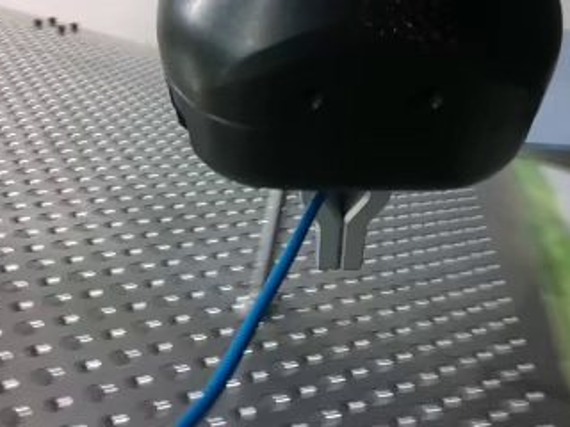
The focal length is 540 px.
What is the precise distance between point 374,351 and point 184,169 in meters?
0.201

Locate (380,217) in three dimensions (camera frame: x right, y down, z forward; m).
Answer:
(0.068, 0.003, 0.381)

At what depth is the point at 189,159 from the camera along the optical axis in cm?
40.2

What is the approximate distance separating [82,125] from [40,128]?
0.031 metres

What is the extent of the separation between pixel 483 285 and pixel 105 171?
0.811 feet

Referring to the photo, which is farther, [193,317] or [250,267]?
[250,267]

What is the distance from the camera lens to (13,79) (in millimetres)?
475

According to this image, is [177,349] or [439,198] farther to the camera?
[439,198]

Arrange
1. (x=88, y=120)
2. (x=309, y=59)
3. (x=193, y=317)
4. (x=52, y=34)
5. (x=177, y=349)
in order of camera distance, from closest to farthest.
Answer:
(x=309, y=59)
(x=177, y=349)
(x=193, y=317)
(x=88, y=120)
(x=52, y=34)

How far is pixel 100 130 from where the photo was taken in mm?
413

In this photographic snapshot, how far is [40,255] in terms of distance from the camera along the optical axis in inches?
10.19

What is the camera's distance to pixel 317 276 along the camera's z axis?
29.2 centimetres

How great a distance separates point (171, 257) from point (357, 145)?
211 mm

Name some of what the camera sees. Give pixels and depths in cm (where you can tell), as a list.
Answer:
- thin post [269, 235]: 24.1 cm
- blue cable [260, 312]

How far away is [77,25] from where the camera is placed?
27.74 inches

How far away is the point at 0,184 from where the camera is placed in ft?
1.032

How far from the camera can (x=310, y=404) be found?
0.207 meters

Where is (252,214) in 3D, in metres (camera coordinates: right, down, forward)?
(-0.021, 0.001, 0.343)
